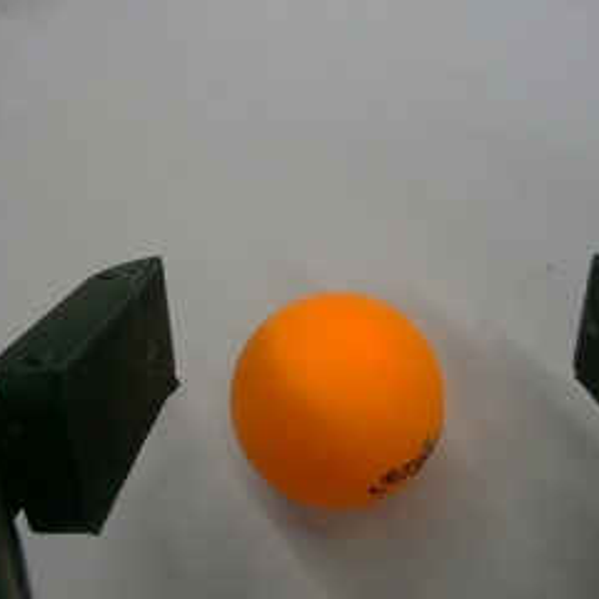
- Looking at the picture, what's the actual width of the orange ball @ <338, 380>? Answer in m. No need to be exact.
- 0.04m
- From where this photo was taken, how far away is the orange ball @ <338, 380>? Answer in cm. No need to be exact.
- 9cm
